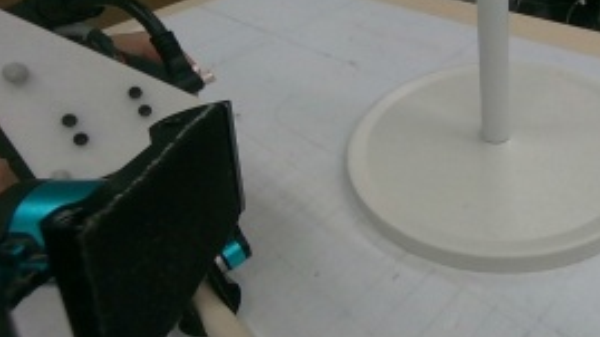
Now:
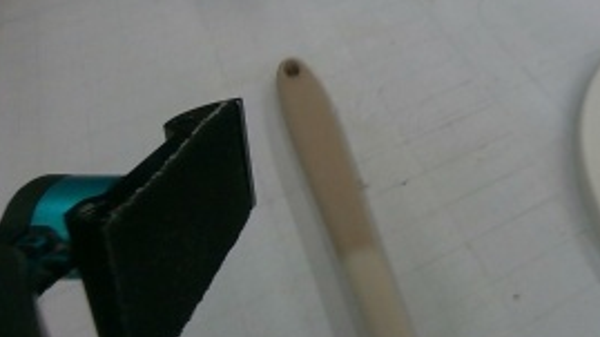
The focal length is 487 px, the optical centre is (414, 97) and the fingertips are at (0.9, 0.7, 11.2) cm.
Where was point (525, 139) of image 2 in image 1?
[315, 181]
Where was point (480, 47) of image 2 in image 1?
[278, 138]
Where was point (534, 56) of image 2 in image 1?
[317, 132]
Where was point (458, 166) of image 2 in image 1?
[268, 212]
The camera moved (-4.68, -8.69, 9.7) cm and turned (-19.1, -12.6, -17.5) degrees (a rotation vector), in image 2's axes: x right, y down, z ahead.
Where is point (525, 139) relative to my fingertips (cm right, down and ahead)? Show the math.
In image 1: (315, 181)
Lens distortion: small
Corrected for the turn = (315, 181) rotated by (19.1, 12.6, 17.5) degrees = (427, 2)
Disparity in y = 2 - 139 = -137 px
Pixels from centre = 2 - 97 = -95 px
Depth = (focal length × move down - pixels from centre × move ahead) / disparity = (487 × (-8.69) - (-95) × 9.7) / (-137) = (-4232.03 - (-921.5)) / (-137) = -3310.53 / (-137) = 24.2 cm
Right of the camera = (x - centre x) × depth / focal length = (525 - 414) × 24.2 / 487 = 5.5 cm
Down from the camera = (y - centre y) × depth / focal length = (139 - 97) × 24.2 / 487 = 2.1 cm
Offset = (right, down, depth) - fingertips = (5.5, 2.1, 24.2) - (0.9, 0.7, 11.2) = (4.6, 1.4, 13.0) cm
Between the fingers? no
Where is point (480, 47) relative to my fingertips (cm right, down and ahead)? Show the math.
In image 1: (278, 138)
Lens distortion: small
Corrected for the turn = (278, 138) rotated by (19.1, 12.6, 17.5) degrees = (404, -51)
Disparity in y = -51 - 47 = -98 px
Pixels from centre = -51 - 97 = -148 px
Depth = (focal length × move down - pixels from centre × move ahead) / disparity = (487 × (-8.69) - (-148) × 9.7) / (-98) = (-4232.03 - (-1435.6)) / (-98) = -2796.43 / (-98) = 28.5 cm
Right of the camera = (x - centre x) × depth / focal length = (480 - 414) × 28.5 / 487 = 3.9 cm
Down from the camera = (y - centre y) × depth / focal length = (47 - 97) × 28.5 / 487 = -2.9 cm
Offset = (right, down, depth) - fingertips = (3.9, -2.9, 28.5) - (0.9, 0.7, 11.2) = (3.0, -3.6, 17.3) cm
Between the fingers? no
